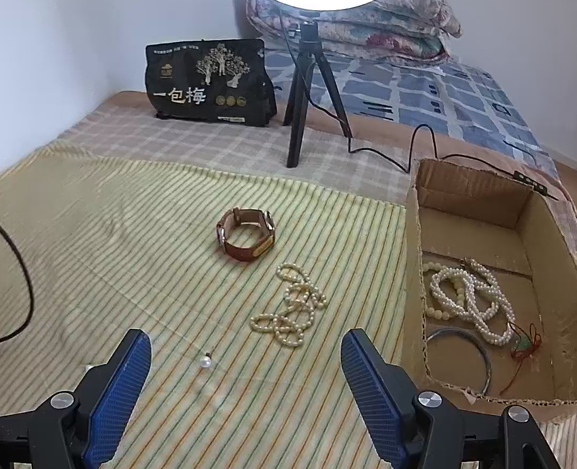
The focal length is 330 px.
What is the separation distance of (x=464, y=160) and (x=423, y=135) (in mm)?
91

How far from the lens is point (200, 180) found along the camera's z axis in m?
0.40

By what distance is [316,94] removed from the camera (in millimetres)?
693

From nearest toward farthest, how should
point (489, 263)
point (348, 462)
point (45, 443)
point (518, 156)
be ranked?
point (45, 443) → point (348, 462) → point (489, 263) → point (518, 156)

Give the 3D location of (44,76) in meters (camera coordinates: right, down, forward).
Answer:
(-0.456, -0.317, 0.454)

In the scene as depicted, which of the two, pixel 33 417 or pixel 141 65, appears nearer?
pixel 33 417

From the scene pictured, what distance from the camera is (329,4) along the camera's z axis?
0.33 meters

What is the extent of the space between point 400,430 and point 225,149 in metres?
0.45

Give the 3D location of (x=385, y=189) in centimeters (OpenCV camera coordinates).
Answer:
(12.3, -5.6, 40.1)

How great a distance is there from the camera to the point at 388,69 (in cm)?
93.1

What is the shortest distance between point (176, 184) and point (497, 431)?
40.2cm

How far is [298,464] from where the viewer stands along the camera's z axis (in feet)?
0.58

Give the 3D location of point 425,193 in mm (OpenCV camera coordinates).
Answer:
(158, -47, 356)

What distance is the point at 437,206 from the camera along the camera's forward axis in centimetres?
35.8

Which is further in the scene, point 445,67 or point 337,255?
point 445,67

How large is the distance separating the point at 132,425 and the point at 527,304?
14.33 inches

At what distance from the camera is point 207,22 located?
882 mm

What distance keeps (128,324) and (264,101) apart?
0.40 meters

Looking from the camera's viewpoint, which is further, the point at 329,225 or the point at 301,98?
the point at 301,98

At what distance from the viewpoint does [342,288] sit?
282 mm

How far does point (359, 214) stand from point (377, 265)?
0.243 feet

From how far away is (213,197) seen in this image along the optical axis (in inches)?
14.76

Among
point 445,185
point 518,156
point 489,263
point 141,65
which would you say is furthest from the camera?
point 141,65
